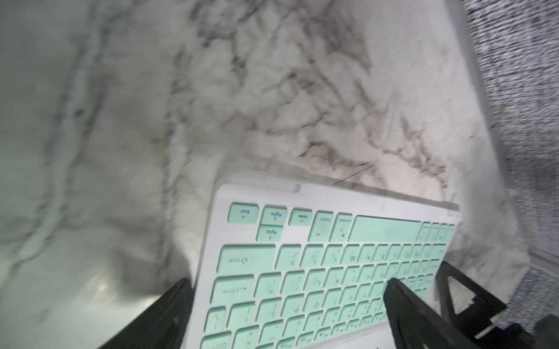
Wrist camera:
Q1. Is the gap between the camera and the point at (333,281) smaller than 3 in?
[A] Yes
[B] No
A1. B

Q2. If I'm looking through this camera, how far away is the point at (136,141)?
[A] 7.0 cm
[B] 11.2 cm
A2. A

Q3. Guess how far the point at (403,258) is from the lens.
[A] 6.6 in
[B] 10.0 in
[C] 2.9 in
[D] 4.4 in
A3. A

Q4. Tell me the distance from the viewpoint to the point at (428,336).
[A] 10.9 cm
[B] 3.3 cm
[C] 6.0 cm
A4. C

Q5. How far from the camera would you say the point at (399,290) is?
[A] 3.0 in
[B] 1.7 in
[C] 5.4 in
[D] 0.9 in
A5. A

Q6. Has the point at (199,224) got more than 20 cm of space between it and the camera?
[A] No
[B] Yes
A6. A

